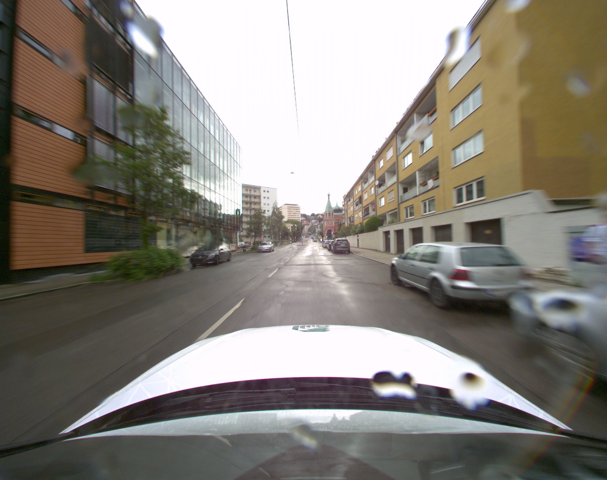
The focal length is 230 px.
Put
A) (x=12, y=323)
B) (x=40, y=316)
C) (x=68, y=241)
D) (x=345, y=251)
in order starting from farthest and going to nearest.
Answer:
(x=345, y=251), (x=68, y=241), (x=40, y=316), (x=12, y=323)

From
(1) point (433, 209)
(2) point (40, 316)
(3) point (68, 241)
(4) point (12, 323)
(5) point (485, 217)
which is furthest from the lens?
(1) point (433, 209)

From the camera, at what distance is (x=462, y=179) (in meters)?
15.5

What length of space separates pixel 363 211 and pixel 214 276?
38676 mm

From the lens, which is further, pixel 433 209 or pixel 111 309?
pixel 433 209

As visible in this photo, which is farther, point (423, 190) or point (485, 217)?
point (423, 190)

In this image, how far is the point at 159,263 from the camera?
10.5 m

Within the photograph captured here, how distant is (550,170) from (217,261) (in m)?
19.3

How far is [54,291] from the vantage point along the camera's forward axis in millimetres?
7942

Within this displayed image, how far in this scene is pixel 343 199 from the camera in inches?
2700

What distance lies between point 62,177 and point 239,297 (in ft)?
37.2

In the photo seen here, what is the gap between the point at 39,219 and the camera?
967 cm

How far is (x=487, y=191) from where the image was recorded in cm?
1332

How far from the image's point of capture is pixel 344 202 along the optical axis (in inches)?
2691

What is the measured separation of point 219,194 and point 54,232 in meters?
18.0

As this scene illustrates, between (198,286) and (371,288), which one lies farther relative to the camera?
(198,286)

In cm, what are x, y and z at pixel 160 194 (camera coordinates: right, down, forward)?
(-783, -234, 1209)

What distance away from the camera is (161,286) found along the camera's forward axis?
8.50 m

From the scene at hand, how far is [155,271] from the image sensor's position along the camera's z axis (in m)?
10.5

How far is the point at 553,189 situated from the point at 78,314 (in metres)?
18.9

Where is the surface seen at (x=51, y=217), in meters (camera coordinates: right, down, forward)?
(-11.40, -0.91, 10.10)

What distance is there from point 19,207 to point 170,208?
5.16m

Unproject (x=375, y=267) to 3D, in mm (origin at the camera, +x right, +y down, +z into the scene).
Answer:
(3736, 1577, 12482)
